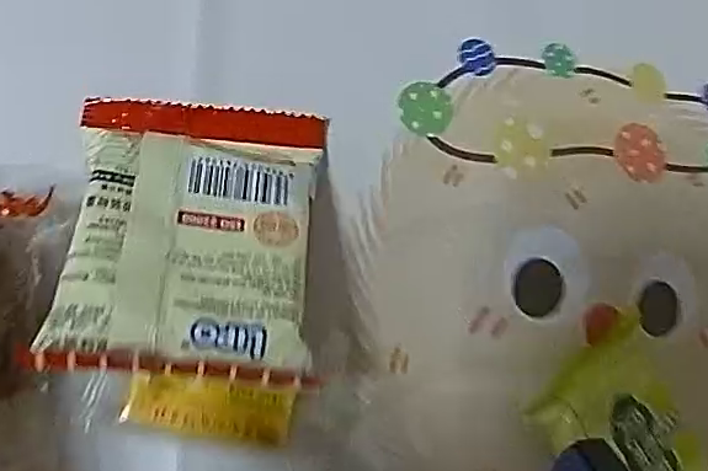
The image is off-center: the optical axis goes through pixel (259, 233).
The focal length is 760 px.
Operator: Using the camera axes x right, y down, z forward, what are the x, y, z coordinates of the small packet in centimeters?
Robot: (-1.1, 4.0, 18.5)
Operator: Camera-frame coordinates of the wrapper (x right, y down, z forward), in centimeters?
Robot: (-1.7, 0.1, 18.5)
